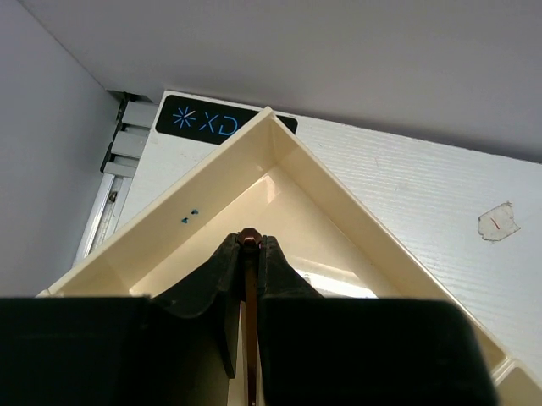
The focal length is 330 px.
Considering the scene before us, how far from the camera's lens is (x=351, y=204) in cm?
17.4

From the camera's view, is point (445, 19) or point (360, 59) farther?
point (360, 59)

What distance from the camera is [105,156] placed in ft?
0.954

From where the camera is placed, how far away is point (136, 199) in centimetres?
25.5

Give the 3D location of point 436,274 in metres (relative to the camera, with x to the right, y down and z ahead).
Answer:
(0.117, 0.047, 0.225)

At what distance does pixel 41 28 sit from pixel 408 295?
30.2cm

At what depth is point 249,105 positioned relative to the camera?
26.5 centimetres

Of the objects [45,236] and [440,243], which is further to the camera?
[45,236]

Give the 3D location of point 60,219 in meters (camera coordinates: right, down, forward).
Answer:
(-0.169, 0.011, 0.273)

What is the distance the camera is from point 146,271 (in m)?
0.233

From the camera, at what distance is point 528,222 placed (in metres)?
0.228

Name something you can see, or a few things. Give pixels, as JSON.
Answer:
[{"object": "thin brown hex key", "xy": [251, 278]}]

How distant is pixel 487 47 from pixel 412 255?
10.9 centimetres

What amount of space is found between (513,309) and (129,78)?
1.084 ft

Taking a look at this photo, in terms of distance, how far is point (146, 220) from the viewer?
17.6 cm

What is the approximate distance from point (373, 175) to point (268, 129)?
97 mm

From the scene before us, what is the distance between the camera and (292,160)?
20.8cm
